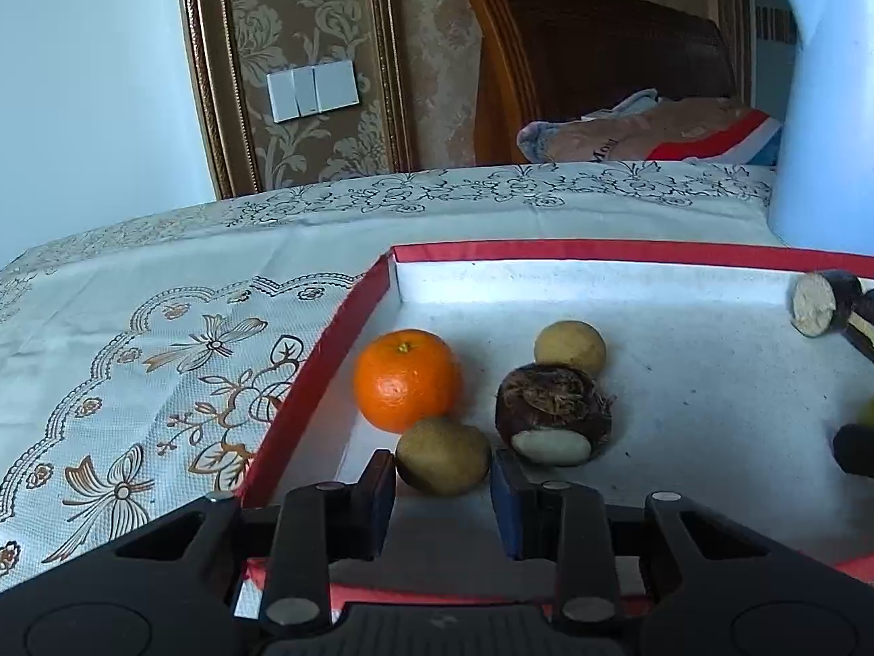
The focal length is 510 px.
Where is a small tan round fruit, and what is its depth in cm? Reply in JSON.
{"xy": [441, 457], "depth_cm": 14.9}
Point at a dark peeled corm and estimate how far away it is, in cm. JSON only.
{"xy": [823, 298], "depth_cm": 20.6}
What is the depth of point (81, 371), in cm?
26.2
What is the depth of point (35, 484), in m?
0.180
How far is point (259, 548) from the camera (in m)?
0.095
